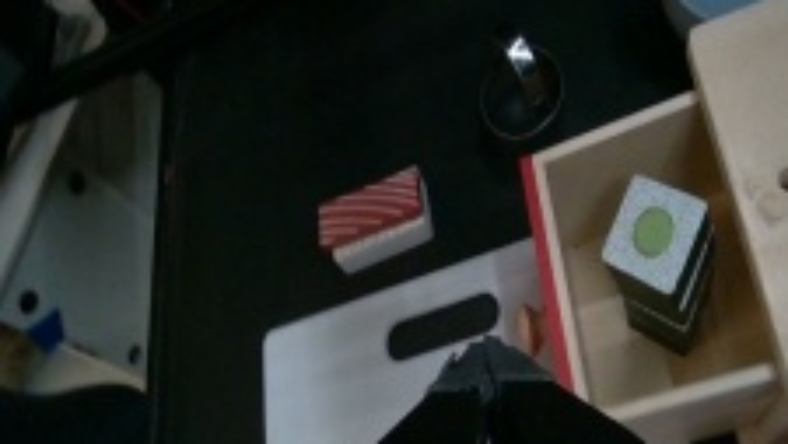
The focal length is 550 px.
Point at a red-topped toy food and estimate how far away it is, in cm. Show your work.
Position in the image: (376, 211)
Edges: (320, 245), (427, 202)
Size in the image = √((427 - 320)² + (245 - 202)²) = 115 px
Actual size ≈ 8.1 cm
Distance = focal length · actual size / size in the image = 550 · 8.1 / 115 = 38.7 cm
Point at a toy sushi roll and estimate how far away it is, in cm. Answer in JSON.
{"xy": [656, 239], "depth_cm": 26.3}
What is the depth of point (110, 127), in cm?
106.9
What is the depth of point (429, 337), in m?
0.38
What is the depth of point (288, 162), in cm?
45.8
